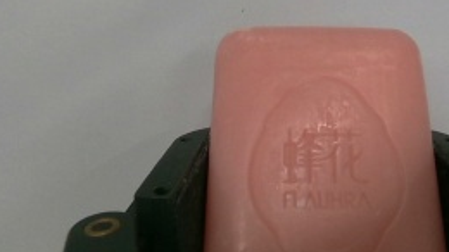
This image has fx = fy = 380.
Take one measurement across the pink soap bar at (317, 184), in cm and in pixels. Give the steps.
Actual span ≈ 4.6 cm
Edges: (209, 184), (436, 184)
Span in the image = 436 − 209 = 227 px
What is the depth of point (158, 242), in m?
0.067
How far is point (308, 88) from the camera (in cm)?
7.7
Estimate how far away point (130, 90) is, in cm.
11.9
